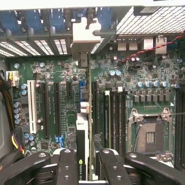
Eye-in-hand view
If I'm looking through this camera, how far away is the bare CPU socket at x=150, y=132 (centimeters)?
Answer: 26 cm
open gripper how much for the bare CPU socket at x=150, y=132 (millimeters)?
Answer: 77 mm
